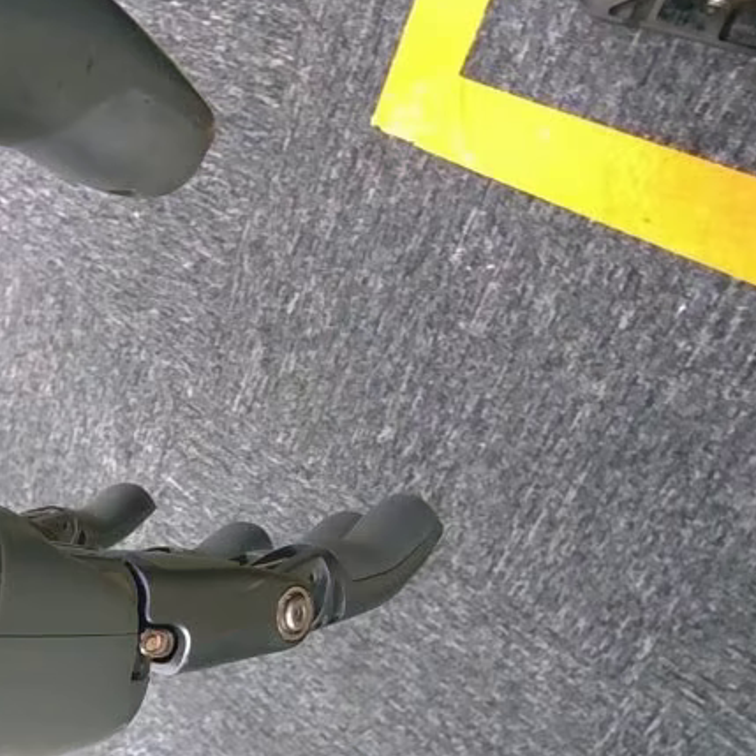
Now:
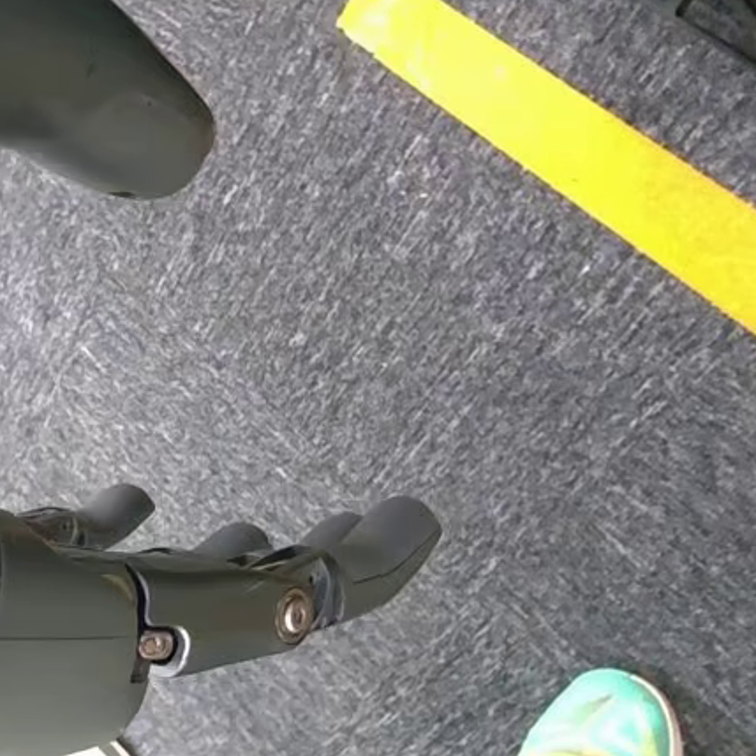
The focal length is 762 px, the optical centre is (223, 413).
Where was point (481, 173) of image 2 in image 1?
[547, 233]
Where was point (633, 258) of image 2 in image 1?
[732, 287]
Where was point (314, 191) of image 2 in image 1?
[377, 283]
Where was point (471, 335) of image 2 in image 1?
[570, 399]
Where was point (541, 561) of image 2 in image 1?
[705, 634]
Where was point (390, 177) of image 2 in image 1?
[452, 255]
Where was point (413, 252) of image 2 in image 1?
[490, 325]
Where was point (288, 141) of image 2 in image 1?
[342, 241]
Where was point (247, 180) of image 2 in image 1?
[308, 286]
